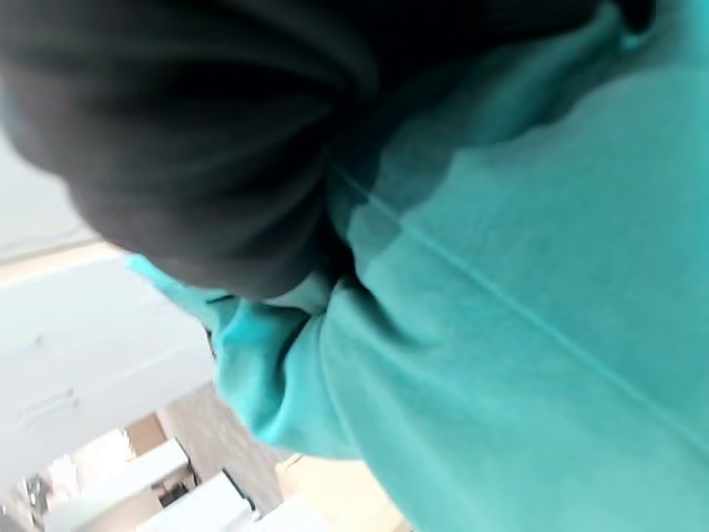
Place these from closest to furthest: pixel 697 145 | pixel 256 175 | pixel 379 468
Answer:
pixel 697 145, pixel 256 175, pixel 379 468

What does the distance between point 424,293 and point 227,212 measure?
0.044m

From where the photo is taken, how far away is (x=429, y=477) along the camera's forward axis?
0.083m

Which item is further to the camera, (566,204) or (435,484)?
(435,484)

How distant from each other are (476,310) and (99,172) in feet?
0.242

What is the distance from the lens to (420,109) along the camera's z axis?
6.4cm

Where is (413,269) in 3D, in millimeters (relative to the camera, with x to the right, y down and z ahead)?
(14, -2, 68)

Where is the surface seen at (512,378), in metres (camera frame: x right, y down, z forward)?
(0.031, 0.018, 0.062)

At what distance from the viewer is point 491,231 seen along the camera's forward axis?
59 mm

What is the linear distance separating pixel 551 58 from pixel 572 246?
1.23 inches

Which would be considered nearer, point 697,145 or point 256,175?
point 697,145

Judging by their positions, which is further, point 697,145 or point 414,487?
point 414,487

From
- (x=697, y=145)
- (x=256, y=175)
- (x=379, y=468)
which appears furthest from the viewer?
(x=379, y=468)

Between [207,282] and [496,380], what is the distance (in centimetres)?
6.9

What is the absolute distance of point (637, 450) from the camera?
0.054 meters

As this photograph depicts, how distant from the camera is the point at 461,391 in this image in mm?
68

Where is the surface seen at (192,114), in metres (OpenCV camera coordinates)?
(-0.025, -0.027, 0.055)

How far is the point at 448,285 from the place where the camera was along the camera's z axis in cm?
6.5

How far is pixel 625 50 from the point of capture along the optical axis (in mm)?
52

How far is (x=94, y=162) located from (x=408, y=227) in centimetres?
5.8

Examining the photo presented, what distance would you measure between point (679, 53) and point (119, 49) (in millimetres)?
79

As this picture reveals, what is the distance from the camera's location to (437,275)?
6.6 centimetres

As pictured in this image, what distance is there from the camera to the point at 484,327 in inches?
2.46
